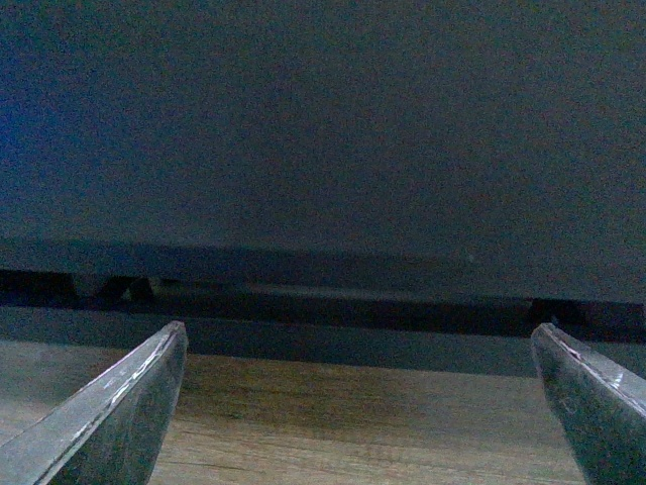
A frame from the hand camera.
Operator: Distance from camera to the point at 204,445 minus distance to the point at 89,422: what is it? Tell me briefly.
Robot: Roughly 36.5cm farther from the camera.
Operator: Distance from camera to the point at 432,430 minus distance to the point at 91,417: what is it? Tell me briefly.
Robot: Roughly 36.9cm farther from the camera.
Operator: How far does the point at 104,437 sit from the point at 111,396? Tell me briefly.
Robot: That's roughly 0.7cm.
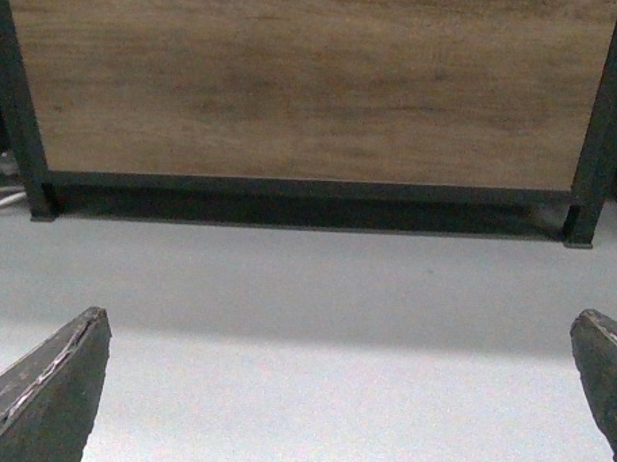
Operator: Distance from camera to the point at 49,142 minus distance to the point at 391,7: what is it? Tell me briefly.
Robot: Roughly 17.4cm farther from the camera.
Operator: How far does the point at 60,154 sit from the point at 391,7? Tell me briefly.
Robot: That's roughly 65.5cm.
